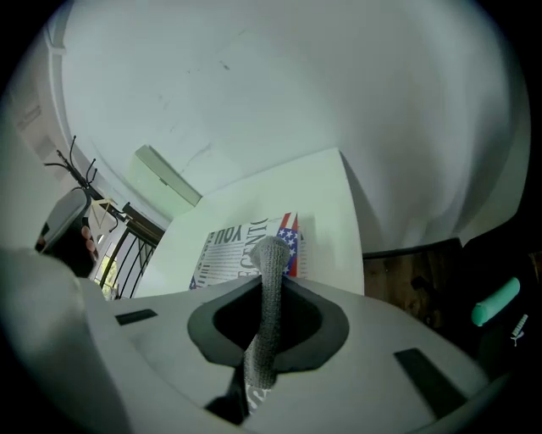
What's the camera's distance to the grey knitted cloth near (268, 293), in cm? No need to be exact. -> 9 cm
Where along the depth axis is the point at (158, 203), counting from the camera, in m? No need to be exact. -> 0.52 m
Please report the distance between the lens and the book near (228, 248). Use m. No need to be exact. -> 0.17 m
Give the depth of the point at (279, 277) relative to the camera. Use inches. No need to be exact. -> 4 in
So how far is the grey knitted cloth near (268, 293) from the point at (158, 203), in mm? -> 727 mm
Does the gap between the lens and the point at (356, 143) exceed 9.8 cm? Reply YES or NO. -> YES
